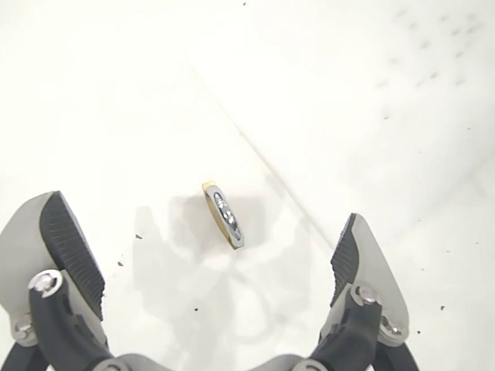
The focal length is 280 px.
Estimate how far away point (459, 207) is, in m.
0.203
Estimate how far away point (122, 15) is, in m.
0.196
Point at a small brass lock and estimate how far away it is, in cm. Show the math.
Position in the image: (227, 218)
Opposite edges: (207, 182), (239, 247)
Size in the image = sqrt((239 - 207)^2 + (247 - 182)^2) = 72 px
Physical size: about 5.1 cm
Depth = focal length * physical size / size in the image = 280 * 5.1 / 72 = 19.8 cm
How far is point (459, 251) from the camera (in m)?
0.203
